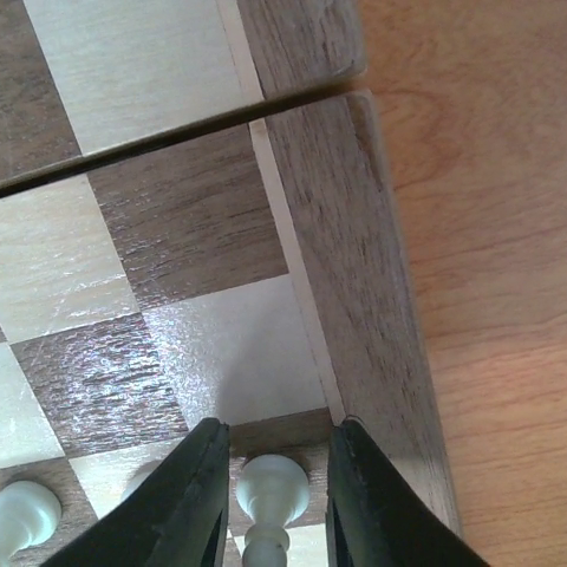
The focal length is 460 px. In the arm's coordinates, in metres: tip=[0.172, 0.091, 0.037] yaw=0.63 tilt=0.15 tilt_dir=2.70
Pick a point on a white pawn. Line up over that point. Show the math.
White pawn: pixel (273, 484)
Where the gripper would land: (284, 435)
Gap right in the image ≈ -0.003 m
Gap up in the image ≈ -0.007 m
Image right, in the arm's axes = (cos(yaw), sin(yaw)) = (cos(0.63), sin(0.63)) = (0.808, 0.589)
Image up, in the arm's axes = (-sin(yaw), cos(yaw)) = (-0.589, 0.808)
Move = gap right · image right + gap up · image up = -0.003 · (0.808, 0.589) + (-0.007) · (-0.589, 0.808) = (0.002, -0.007) m
Target = tip + move = (0.172, 0.091) + (0.002, -0.007) = (0.174, 0.084) m
Distance to move = √(0.002² + (-0.007)²) = 0.007 m
Already lined up (within 0.02 m)? 0.007 < 0.02, so yes
